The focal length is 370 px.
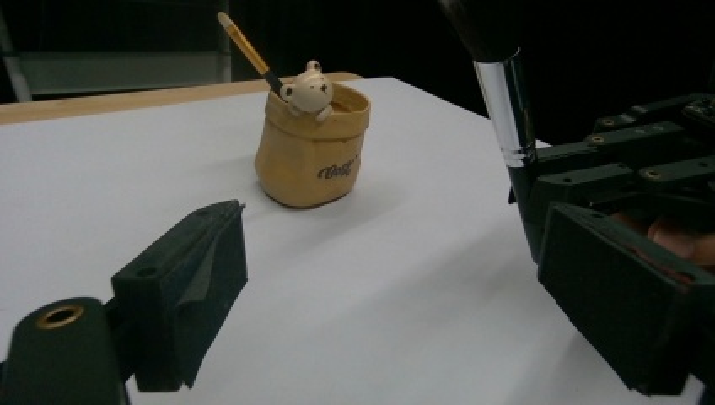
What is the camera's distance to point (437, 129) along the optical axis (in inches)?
18.77

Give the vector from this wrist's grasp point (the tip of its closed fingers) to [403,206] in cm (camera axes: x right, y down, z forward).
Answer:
(3.0, -0.4, 20.0)

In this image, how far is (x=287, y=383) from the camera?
6.73 inches

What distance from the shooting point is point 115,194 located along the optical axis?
0.851 ft

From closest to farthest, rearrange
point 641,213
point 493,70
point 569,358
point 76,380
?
point 76,380
point 493,70
point 641,213
point 569,358

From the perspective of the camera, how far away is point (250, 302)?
0.672 ft

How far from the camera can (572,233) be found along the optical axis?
8.3 centimetres

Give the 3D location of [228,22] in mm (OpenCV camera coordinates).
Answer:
(-82, -114, 229)

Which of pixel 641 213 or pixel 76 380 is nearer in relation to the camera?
pixel 76 380

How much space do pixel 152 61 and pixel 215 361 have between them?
5.405ft

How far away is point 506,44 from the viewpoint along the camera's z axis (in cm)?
10.8

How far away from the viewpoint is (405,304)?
224 millimetres

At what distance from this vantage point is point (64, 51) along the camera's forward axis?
1299 mm

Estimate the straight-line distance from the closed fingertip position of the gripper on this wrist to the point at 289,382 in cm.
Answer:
10.5

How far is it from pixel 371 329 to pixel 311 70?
0.163m

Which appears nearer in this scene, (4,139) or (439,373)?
(439,373)

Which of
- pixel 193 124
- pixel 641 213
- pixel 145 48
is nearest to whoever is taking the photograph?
pixel 641 213

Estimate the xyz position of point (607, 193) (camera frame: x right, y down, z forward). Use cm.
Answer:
(10.1, -0.4, 14.7)

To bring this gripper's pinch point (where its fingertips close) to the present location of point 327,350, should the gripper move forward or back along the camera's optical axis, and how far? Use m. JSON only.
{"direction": "forward", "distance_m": 0.076}

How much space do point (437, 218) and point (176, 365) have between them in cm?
26.3

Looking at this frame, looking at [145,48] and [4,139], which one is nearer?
[4,139]

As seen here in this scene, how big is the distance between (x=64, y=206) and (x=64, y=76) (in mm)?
1470

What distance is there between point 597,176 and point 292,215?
19.7 centimetres

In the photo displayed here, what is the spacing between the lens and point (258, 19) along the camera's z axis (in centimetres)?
172.6

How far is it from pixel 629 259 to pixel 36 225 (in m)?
0.293

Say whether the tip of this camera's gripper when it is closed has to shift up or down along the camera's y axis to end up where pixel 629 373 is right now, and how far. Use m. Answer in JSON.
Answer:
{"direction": "down", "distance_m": 0.024}

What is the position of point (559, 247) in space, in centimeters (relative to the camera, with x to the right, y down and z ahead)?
(4.8, 1.1, 8.7)
